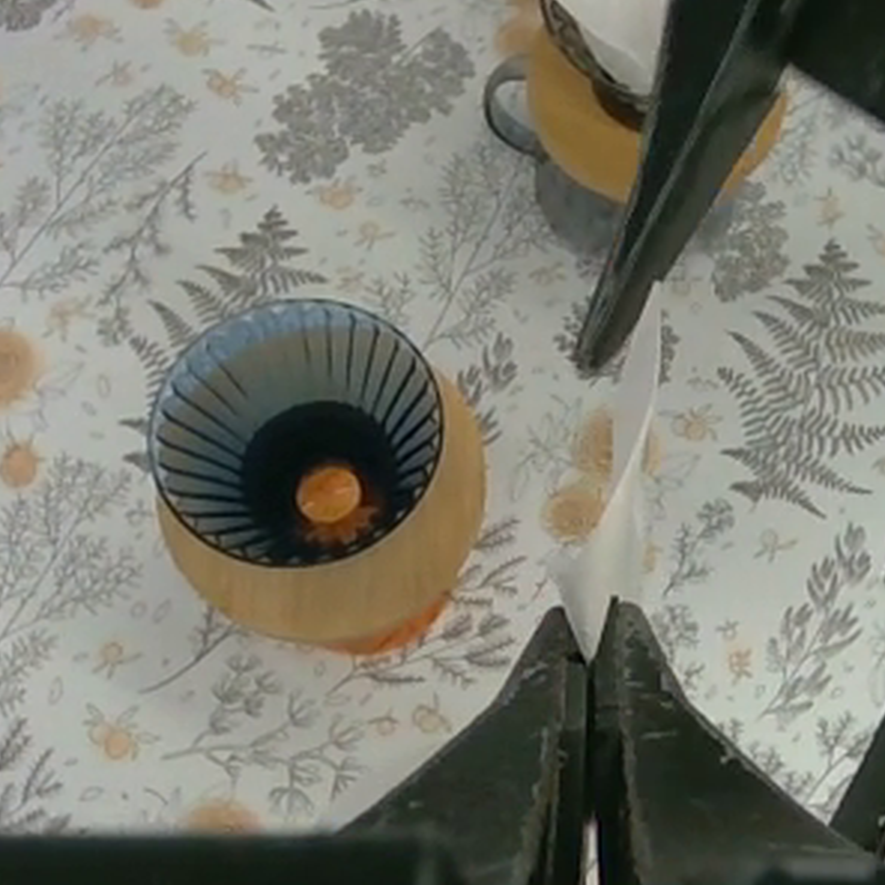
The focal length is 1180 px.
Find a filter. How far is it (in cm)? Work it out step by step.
Position in the image: (312, 446)
Opposite edges: (316, 300), (316, 641)
Size in the image = 641 − 300 = 341 px
Physical size ≈ 11.9 cm
Distance from the camera = focal length × physical size ÷ size in the image = 1180 × 11.9 ÷ 341 = 41.2 cm
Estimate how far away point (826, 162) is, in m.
0.653
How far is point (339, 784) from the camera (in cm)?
53.0
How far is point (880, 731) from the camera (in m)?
0.556
